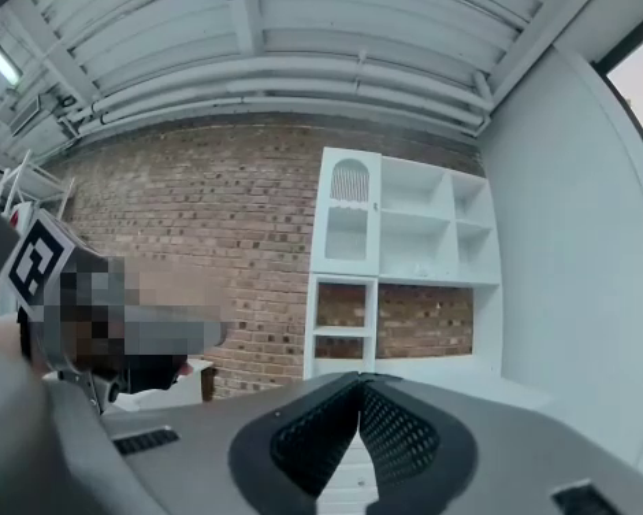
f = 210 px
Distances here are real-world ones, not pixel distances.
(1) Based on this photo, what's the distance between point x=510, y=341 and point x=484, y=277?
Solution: Around 52.8 cm, point to point.
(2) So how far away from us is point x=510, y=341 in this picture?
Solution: I'd say 92.3 cm.
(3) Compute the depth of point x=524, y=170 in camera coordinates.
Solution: 90.9 cm.
